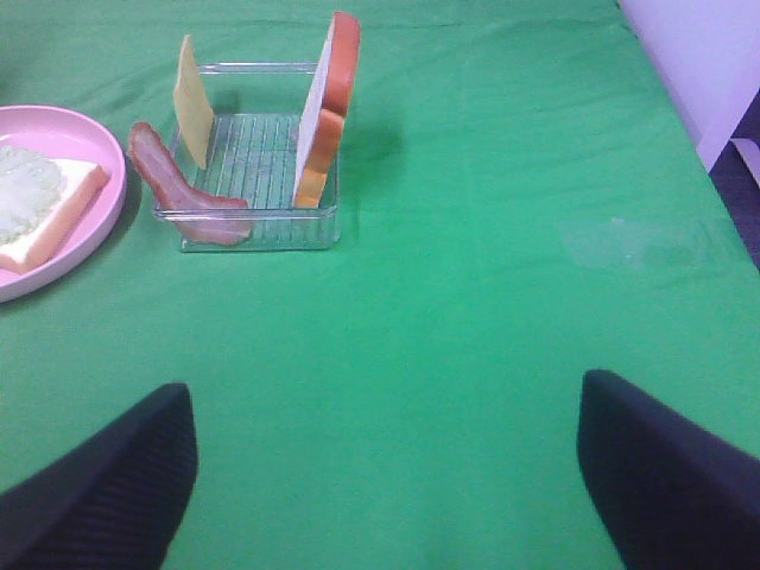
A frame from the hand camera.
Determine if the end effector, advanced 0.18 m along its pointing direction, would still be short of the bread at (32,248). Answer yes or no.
yes

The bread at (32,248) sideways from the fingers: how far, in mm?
242 mm to the left, more or less.

